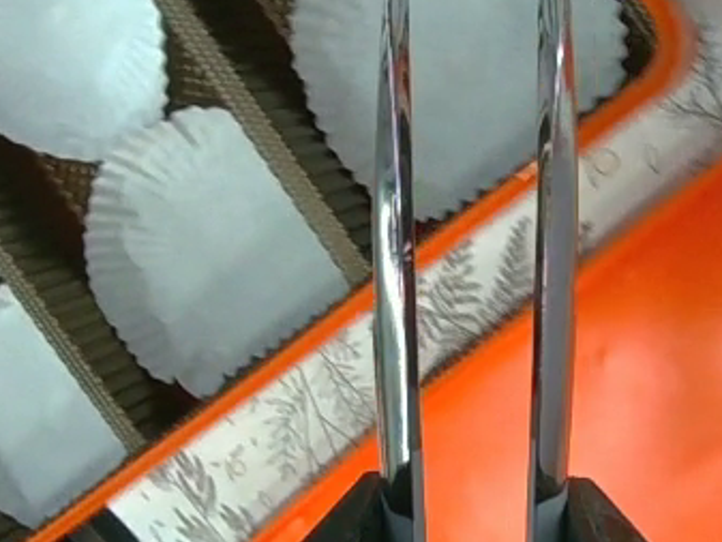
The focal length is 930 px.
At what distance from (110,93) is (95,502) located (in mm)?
138

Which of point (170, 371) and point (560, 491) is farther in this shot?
point (170, 371)

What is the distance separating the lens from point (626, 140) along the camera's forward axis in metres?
0.274

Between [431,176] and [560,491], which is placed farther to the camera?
[431,176]

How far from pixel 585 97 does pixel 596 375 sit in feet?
0.291

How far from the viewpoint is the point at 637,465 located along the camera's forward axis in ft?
0.953

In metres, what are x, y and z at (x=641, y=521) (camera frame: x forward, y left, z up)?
(0.293, -0.093, -0.083)

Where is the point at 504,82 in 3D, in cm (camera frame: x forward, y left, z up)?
(27.3, -4.2, 5.4)

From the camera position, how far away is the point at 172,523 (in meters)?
0.377

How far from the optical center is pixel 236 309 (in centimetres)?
33.1

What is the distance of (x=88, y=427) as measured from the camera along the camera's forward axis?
0.373 metres

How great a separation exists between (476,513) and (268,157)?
0.142m

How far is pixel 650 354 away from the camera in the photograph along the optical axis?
0.282 metres

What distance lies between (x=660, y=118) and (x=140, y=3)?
0.170 m

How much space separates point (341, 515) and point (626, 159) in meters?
0.191

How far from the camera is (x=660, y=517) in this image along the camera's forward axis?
0.952ft

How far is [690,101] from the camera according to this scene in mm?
265

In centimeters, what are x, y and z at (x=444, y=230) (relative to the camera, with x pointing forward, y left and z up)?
(24.5, -2.2, 1.0)

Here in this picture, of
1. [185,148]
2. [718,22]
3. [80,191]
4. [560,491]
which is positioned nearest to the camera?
[560,491]

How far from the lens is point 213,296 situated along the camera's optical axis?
33.5 centimetres

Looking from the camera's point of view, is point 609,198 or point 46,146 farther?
point 46,146

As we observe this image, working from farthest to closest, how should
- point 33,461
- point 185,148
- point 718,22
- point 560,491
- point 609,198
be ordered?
point 33,461 → point 185,148 → point 609,198 → point 718,22 → point 560,491

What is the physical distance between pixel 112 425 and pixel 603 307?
16.5 cm
